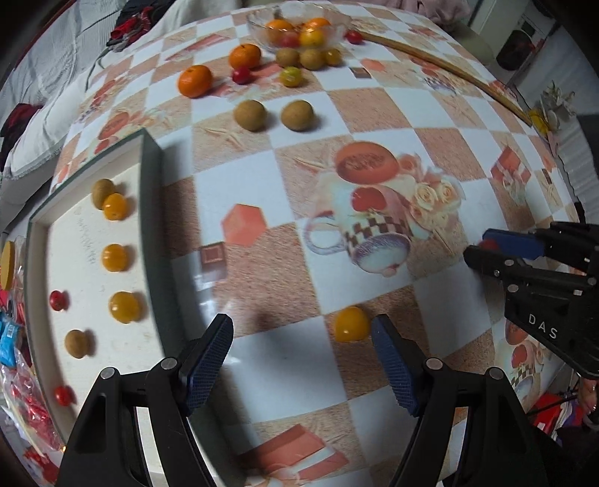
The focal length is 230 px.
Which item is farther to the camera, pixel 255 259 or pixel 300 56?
pixel 300 56

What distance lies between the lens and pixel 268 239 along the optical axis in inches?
6.02

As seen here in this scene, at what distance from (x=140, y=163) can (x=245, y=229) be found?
0.317ft

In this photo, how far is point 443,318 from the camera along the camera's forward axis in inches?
5.59

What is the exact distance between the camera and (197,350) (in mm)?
81

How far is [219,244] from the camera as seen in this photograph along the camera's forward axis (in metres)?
0.152

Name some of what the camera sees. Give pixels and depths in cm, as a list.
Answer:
- red tomato (241,75): 17.7 cm
- yellow tomato (351,324): 12.6 cm

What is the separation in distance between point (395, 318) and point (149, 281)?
15.8 cm

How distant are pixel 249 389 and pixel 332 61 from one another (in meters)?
0.315

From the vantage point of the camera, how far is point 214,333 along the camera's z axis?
0.304 ft

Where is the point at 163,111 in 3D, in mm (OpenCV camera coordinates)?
(-151, -158, 183)

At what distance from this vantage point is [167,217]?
0.514ft

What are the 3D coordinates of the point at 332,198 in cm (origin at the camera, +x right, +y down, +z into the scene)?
(2.2, -4.1, 16.0)

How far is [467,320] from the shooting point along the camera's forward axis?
141mm

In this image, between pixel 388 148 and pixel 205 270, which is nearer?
pixel 205 270

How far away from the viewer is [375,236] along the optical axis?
6.06 inches

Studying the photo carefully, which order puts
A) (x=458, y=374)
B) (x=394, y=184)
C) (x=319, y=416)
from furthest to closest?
(x=394, y=184) → (x=319, y=416) → (x=458, y=374)

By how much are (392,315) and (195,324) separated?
0.133m
